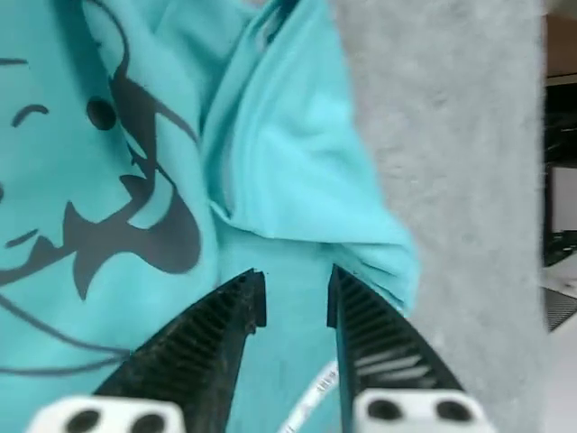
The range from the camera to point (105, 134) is 15.3 cm.
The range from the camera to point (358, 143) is 20.8 cm.
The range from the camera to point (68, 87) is 14.4 cm.
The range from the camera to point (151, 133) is 15.2 cm.
